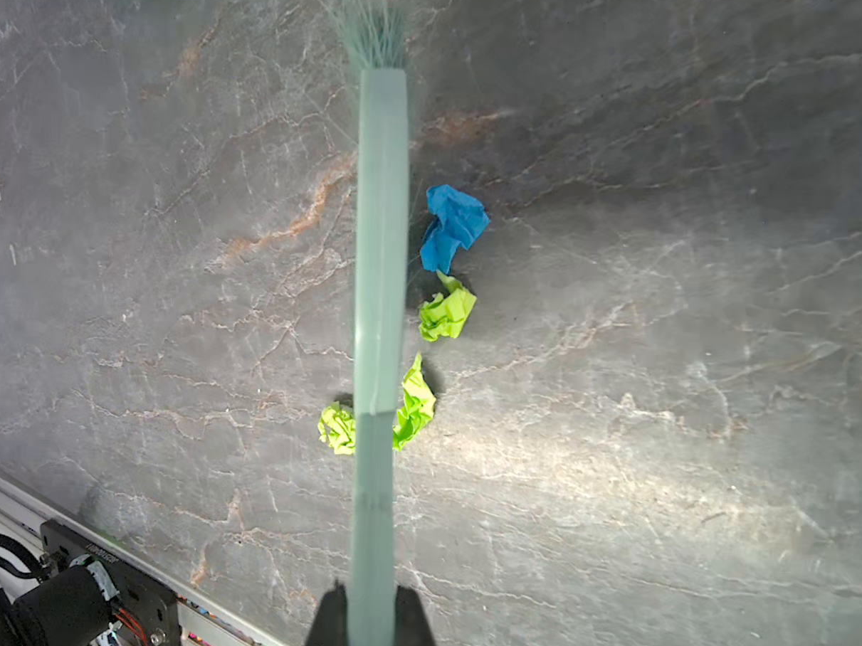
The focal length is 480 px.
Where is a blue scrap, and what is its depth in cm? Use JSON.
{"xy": [460, 213], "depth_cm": 20.1}
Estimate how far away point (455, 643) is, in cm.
25.0
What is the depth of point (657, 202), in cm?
16.7
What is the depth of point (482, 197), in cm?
19.8
